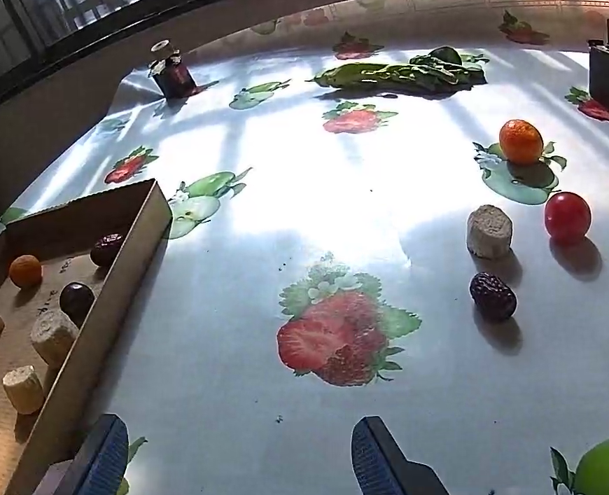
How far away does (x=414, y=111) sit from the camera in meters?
0.39

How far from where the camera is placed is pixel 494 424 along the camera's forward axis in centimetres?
15.9

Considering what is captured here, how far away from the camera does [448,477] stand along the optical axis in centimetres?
14.6

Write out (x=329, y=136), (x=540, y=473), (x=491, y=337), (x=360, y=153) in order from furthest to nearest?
(x=329, y=136), (x=360, y=153), (x=491, y=337), (x=540, y=473)

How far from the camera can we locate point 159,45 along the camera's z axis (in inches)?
24.00

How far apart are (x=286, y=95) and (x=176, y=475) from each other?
0.45 metres

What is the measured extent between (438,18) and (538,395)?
1.925 ft

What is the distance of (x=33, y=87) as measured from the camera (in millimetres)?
1336

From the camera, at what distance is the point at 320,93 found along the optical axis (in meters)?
0.49

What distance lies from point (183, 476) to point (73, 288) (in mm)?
165

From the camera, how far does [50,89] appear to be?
1.35 metres

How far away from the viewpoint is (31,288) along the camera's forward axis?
32.3 centimetres

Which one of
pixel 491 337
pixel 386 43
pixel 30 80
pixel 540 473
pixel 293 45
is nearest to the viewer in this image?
pixel 540 473

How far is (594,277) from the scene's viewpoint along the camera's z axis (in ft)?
0.66

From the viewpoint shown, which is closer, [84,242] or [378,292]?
[378,292]

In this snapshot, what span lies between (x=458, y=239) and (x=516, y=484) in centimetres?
14.7

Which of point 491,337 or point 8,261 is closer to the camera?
point 491,337

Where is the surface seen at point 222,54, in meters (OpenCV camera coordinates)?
(-0.129, -0.339, 0.683)

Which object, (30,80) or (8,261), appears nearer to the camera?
(8,261)

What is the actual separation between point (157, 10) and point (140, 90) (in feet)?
2.79

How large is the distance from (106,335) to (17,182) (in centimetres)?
183.2

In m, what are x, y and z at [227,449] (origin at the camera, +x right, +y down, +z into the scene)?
(-0.034, 0.092, 0.177)

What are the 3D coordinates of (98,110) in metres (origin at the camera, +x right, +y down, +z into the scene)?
(-0.734, -0.530, 1.405)
